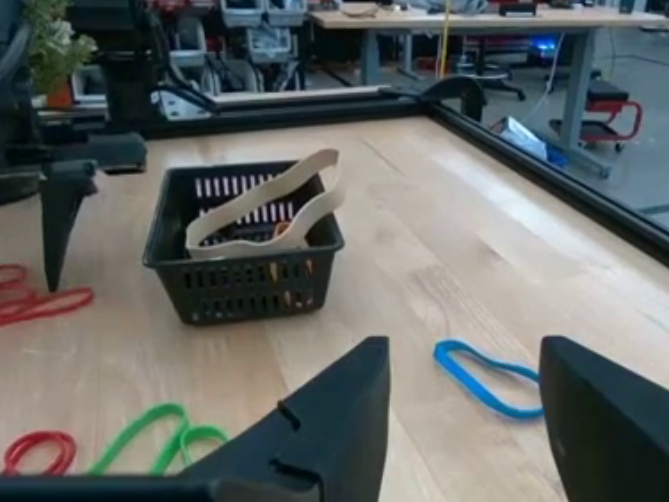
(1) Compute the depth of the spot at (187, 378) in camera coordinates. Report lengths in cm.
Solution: 32.7 cm.
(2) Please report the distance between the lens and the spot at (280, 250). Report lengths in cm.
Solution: 34.4 cm.
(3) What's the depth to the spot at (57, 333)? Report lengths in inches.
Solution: 14.4 in.
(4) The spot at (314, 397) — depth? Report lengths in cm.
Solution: 7.9 cm.
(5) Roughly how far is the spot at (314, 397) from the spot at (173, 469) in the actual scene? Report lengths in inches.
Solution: 8.6 in.
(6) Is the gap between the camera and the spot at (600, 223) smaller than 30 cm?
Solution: No.
